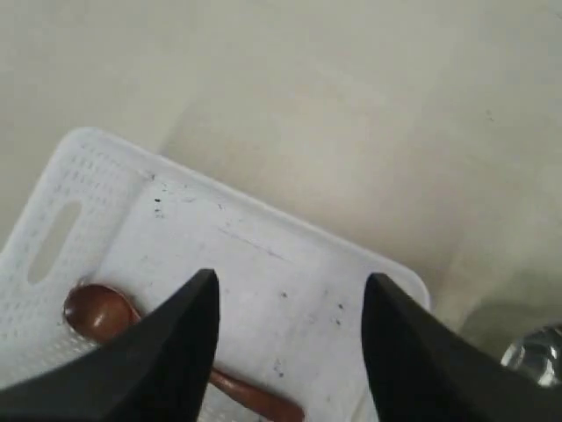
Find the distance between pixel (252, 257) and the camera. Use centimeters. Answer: ~30.8 centimeters.
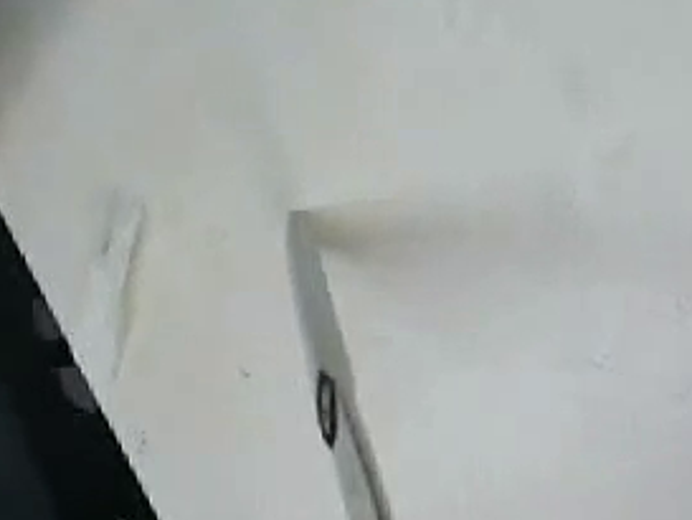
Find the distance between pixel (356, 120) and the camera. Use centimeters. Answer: ~25.3 centimeters.
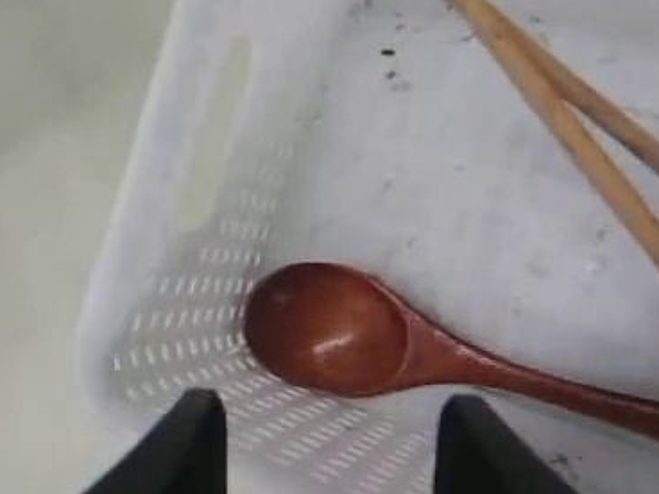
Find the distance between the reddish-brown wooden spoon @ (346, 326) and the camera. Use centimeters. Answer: ~26.6 centimeters.
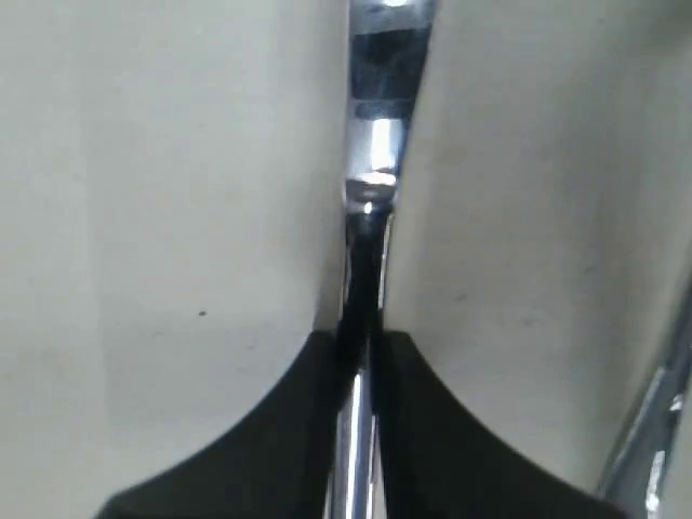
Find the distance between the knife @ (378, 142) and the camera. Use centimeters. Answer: ~10.0 centimeters.
